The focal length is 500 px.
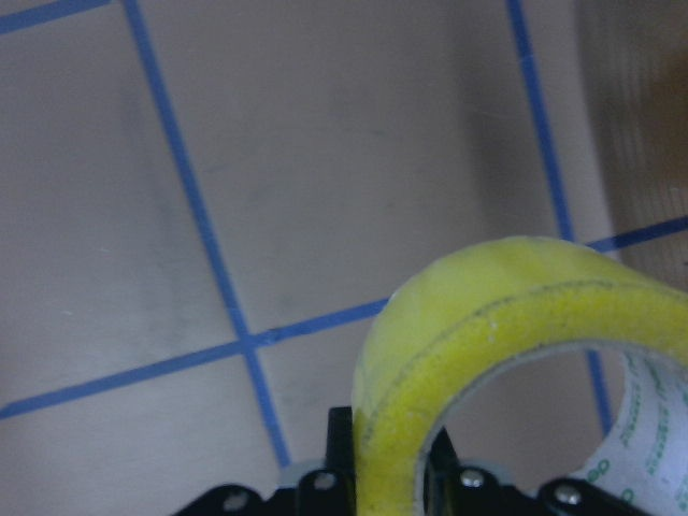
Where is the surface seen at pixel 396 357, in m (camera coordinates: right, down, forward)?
(0.012, 0.027, 0.130)

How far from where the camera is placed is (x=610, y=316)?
0.12 m

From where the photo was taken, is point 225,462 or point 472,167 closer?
point 472,167

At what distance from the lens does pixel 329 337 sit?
353 mm

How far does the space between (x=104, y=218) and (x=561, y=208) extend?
312mm

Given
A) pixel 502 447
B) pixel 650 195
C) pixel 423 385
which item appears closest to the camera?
pixel 423 385

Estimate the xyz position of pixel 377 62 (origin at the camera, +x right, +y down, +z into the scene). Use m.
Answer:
(0.018, -0.126, 0.325)

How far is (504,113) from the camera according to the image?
334 mm

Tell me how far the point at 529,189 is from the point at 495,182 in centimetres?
2.5

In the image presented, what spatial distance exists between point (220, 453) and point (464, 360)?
29.8 cm

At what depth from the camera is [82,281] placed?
0.34 m

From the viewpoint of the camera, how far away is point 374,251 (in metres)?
0.34

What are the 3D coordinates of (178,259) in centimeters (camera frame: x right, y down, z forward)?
(-11.7, 0.3, 33.9)

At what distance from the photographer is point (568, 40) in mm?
328

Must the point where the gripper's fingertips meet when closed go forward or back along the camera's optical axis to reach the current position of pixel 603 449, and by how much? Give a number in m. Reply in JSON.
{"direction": "forward", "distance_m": 0.024}

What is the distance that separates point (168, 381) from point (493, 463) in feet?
0.81

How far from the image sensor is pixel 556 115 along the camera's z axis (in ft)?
1.10

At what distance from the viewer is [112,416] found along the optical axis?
35.4cm

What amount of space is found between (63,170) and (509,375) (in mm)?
340

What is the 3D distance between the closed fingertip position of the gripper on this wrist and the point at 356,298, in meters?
0.19

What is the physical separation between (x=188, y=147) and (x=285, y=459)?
9.15 inches

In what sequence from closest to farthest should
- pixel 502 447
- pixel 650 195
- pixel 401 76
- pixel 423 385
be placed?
pixel 423 385 < pixel 401 76 < pixel 650 195 < pixel 502 447

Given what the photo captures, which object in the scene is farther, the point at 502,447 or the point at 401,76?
the point at 502,447

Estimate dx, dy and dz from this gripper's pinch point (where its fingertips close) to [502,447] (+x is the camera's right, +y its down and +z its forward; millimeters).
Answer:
(104, 85, 214)

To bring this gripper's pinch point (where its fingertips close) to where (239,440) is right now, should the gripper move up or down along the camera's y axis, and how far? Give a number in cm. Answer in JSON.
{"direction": "down", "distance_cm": 7.5}

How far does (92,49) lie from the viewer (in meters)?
0.31

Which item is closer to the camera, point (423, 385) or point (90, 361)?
point (423, 385)
